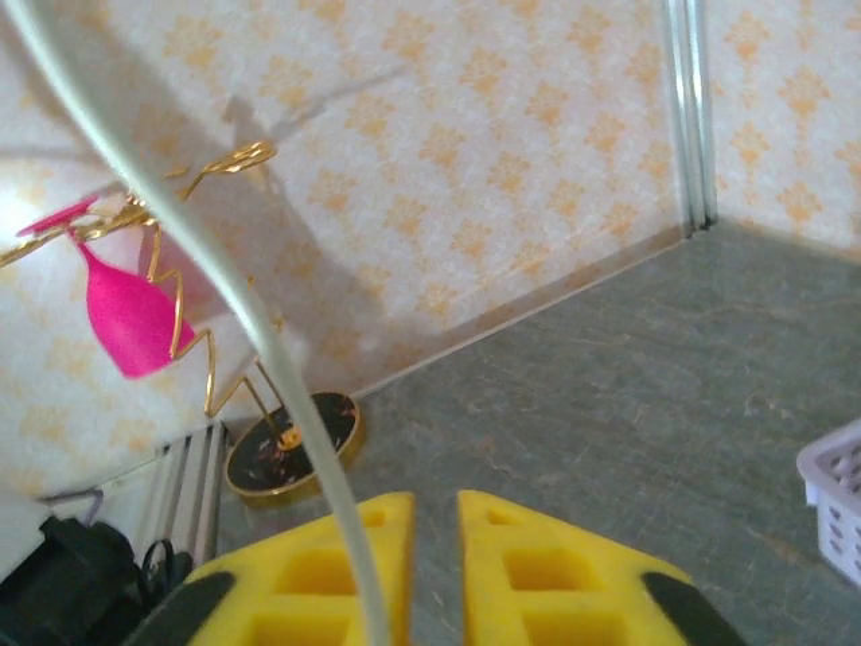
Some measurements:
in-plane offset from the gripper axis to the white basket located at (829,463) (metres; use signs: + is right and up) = 0.219, -0.127
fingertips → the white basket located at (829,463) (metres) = 0.298
